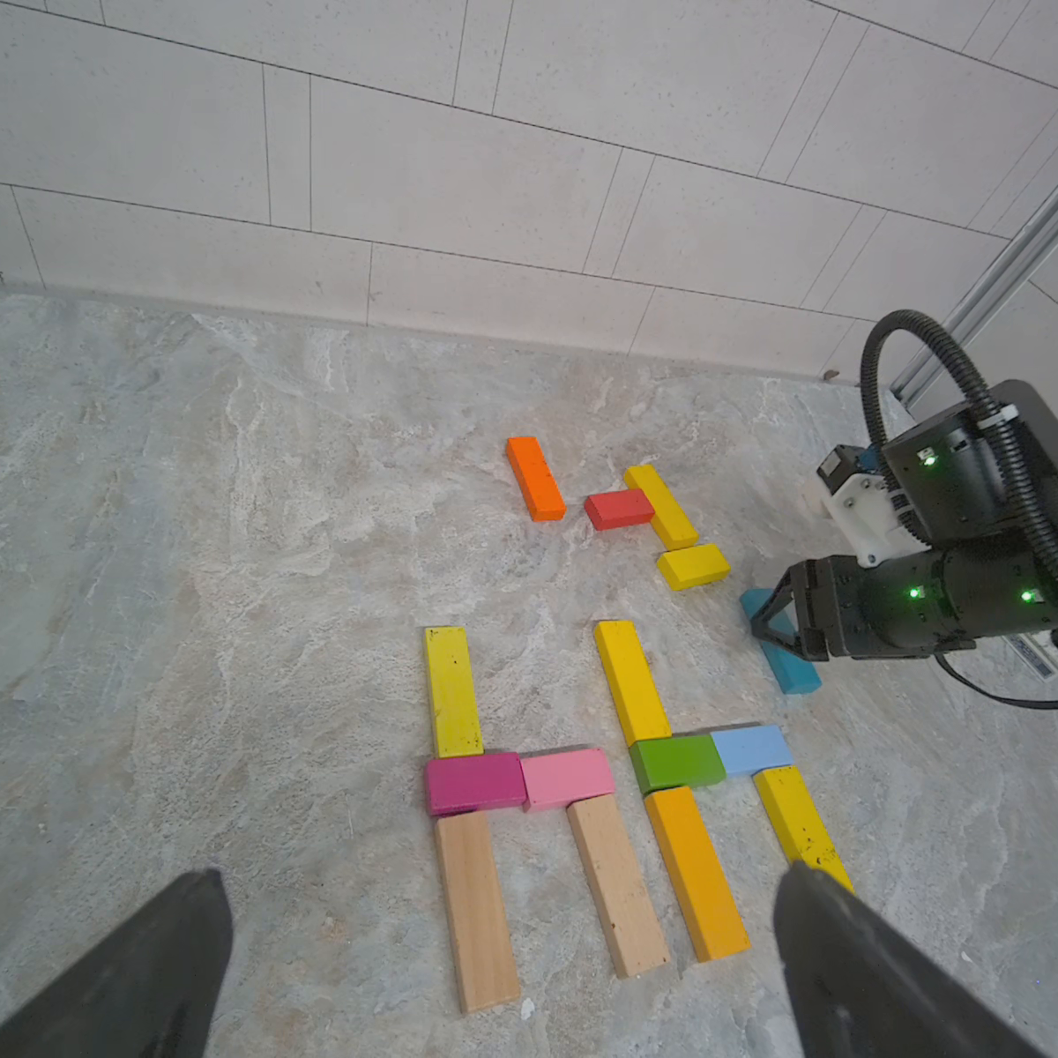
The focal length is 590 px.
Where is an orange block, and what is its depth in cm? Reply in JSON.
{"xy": [544, 501], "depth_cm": 50.9}
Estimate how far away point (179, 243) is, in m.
0.543
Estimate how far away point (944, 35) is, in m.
0.535
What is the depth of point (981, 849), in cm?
42.8
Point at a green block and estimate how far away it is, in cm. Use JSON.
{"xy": [674, 762], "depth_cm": 39.7}
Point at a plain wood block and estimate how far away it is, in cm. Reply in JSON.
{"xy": [632, 931], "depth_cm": 32.9}
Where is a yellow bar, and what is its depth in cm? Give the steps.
Position in the image: (444, 641)
Edges: (447, 627), (460, 756)
Size in pixels = √((460 − 447)² + (756 − 627)²) = 130 px
True size ≈ 8.1 cm
Depth = focal length × true size / size in pixels = 590 × 8.1 / 130 = 36.8 cm
